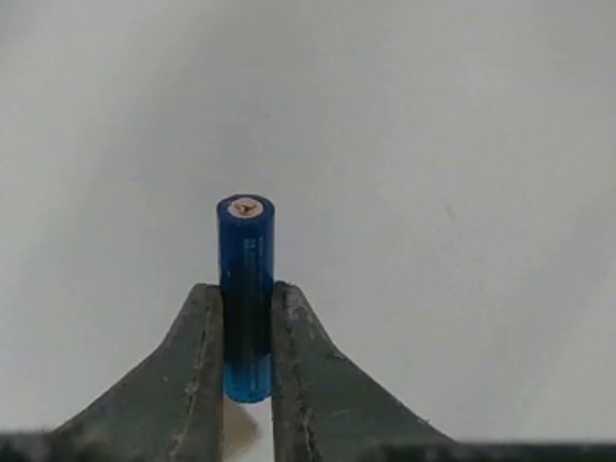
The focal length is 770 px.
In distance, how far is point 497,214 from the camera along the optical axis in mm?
327

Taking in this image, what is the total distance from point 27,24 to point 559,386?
0.927 feet

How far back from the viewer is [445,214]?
0.328m

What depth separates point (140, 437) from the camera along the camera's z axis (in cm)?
7.6

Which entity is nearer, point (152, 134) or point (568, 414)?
point (568, 414)

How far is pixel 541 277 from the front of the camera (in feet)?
1.059

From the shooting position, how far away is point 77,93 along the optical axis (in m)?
0.342

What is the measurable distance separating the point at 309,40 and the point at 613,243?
0.507 feet

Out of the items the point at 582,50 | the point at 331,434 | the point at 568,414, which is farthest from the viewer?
the point at 582,50

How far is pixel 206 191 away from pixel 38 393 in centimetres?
11.3

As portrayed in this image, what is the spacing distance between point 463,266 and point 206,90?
0.135 meters

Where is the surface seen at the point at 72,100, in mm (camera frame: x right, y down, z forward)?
(-108, -59, 342)

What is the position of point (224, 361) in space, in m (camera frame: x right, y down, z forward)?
(-0.011, 0.017, 0.101)

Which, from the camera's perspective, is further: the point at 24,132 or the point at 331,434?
the point at 24,132

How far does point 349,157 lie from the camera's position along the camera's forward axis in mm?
333

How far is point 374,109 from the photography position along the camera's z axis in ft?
1.102

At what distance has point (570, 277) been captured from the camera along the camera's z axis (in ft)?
1.058

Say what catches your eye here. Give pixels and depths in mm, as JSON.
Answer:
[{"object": "blue battery", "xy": [247, 243], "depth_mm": 134}]
